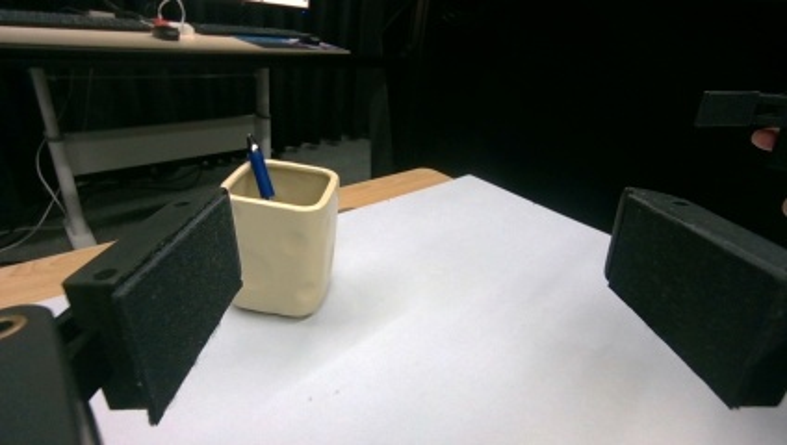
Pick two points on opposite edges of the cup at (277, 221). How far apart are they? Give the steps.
True size ≈ 12.6 cm
Opposite edges: (272, 311), (281, 161)
Size in the image = √((281 - 272)² + (311 - 161)²) = 150 px
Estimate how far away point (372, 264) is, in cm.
42.7
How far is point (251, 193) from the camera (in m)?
0.348
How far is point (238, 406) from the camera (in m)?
0.261
